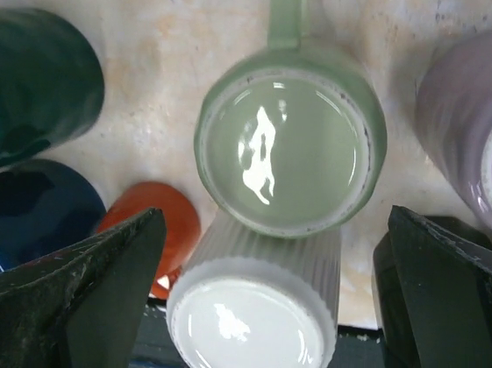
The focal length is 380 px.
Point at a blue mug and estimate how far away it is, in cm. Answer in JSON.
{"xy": [31, 209], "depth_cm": 23.2}
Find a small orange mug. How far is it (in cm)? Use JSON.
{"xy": [147, 194], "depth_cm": 25.7}
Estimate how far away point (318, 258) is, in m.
0.20
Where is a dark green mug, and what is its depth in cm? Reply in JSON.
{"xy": [10, 89], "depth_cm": 18.1}
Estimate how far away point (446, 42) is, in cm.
21.2
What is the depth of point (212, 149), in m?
0.16
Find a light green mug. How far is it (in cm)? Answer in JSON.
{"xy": [289, 145], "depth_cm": 15.1}
